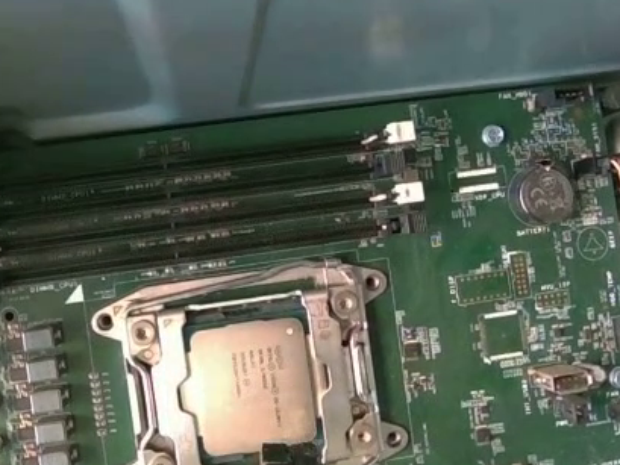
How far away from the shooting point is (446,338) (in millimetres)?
221

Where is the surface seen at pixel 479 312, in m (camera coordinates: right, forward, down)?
(0.061, 0.223, 0.029)

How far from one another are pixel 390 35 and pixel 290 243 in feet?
0.27

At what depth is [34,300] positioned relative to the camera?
0.20 m

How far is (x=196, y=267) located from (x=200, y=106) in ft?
0.18

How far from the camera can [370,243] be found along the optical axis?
21.7cm

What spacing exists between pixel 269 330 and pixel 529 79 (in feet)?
0.43

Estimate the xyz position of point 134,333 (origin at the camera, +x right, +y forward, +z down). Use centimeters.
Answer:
(-5.8, 19.4, 3.4)

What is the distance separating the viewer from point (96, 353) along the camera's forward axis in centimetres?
20.0

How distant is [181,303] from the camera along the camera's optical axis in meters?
0.20

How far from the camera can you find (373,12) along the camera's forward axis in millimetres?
131

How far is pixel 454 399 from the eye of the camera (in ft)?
0.72

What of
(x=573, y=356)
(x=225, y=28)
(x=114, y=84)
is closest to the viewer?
(x=225, y=28)

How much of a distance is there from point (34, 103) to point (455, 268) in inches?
6.00

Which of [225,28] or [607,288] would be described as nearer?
[225,28]

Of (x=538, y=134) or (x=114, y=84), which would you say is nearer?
(x=114, y=84)

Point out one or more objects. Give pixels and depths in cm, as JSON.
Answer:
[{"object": "silver cpu cover", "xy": [153, 390], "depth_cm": 19.8}, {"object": "green motherboard", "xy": [499, 311], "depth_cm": 22.5}, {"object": "case wall", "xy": [228, 8], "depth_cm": 11.5}]

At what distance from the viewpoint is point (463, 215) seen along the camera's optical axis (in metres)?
0.22
